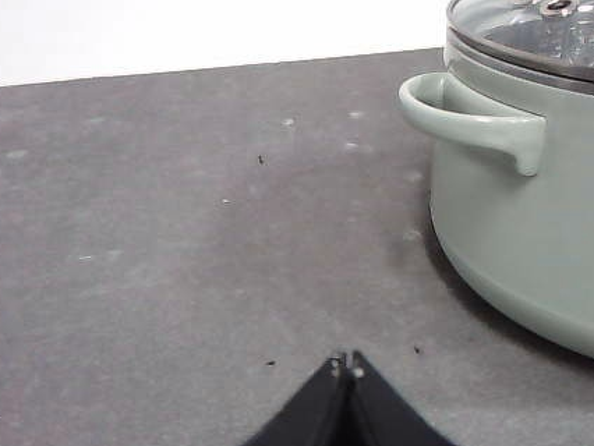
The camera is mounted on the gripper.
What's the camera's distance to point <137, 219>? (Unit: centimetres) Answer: 45.6 cm
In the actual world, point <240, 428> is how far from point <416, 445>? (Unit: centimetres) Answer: 20.2 cm
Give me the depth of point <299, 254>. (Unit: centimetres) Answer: 39.8 cm
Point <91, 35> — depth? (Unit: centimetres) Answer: 76.1 cm
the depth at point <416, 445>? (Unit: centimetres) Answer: 8.9 cm
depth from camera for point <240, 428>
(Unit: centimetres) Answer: 27.8 cm
